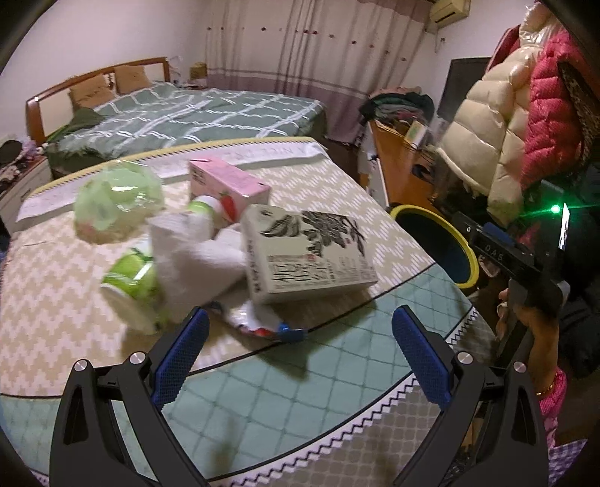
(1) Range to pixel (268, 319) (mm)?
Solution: Maybe 164 mm.
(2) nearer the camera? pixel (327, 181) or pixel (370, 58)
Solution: Pixel (327, 181), it seems.
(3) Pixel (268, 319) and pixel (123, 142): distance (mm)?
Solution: I'd say 1179 mm.
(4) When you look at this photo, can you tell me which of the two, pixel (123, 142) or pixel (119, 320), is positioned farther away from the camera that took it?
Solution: Farther: pixel (123, 142)
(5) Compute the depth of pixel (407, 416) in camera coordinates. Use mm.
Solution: I'd estimate 142 mm.
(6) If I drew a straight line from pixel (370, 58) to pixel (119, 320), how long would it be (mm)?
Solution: 3233 mm
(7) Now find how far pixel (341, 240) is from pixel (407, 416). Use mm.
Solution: 175 mm
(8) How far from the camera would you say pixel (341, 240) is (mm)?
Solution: Roughly 207 mm.
